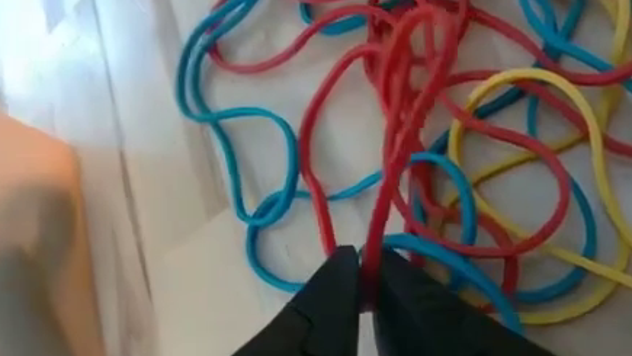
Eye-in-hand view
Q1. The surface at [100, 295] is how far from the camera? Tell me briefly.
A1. The depth at the surface at [100, 295] is 178mm.

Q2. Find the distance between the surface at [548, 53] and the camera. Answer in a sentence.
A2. The distance between the lens and the surface at [548, 53] is 102mm.

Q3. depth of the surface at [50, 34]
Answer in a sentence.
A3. In this image, the depth of the surface at [50, 34] is roughly 252mm.

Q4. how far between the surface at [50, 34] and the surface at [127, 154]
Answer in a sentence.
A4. The vector from the surface at [50, 34] to the surface at [127, 154] has a length of 114mm.

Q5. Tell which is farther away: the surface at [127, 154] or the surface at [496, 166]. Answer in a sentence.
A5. Ranking the surface at [127, 154] and the surface at [496, 166] by depth, the farther comes out as the surface at [127, 154].

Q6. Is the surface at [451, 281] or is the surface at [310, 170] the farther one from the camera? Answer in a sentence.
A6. Of the surface at [451, 281] and the surface at [310, 170], the one farther from the camera is the surface at [310, 170].

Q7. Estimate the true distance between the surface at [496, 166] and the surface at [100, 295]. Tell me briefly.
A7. Straight-line distance, the surface at [496, 166] to the surface at [100, 295]: 150mm.

